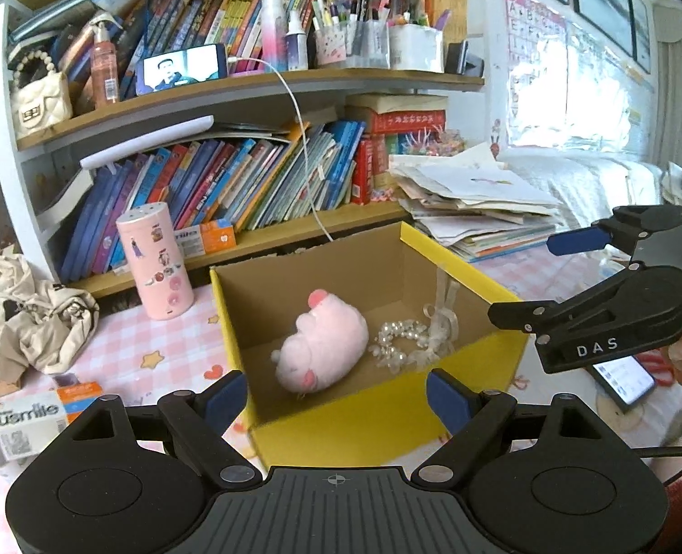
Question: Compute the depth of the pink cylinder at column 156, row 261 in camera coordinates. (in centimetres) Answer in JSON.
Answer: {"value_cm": 41.6}

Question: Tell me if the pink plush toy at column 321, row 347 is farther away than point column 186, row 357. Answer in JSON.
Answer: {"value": false}

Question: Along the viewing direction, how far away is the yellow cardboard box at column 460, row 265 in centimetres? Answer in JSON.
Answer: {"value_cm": 32.3}

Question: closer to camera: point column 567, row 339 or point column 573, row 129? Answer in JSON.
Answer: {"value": "point column 567, row 339"}

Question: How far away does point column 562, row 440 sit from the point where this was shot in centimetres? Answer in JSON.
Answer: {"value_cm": 6.1}

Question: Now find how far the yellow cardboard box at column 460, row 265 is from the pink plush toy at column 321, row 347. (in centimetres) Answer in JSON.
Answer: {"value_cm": 15.7}

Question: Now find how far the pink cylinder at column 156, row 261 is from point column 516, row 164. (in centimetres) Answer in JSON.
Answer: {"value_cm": 110.8}

